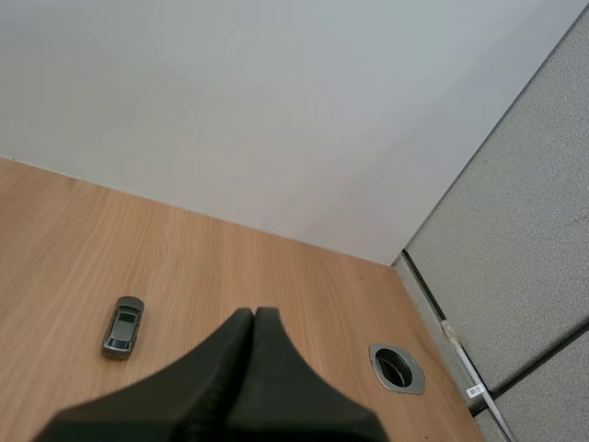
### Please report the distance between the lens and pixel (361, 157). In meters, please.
0.527 meters

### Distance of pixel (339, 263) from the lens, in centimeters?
60.4 centimeters

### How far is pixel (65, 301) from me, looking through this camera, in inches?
13.3 inches

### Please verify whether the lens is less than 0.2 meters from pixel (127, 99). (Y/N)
N

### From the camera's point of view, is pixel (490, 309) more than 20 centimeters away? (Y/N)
Y

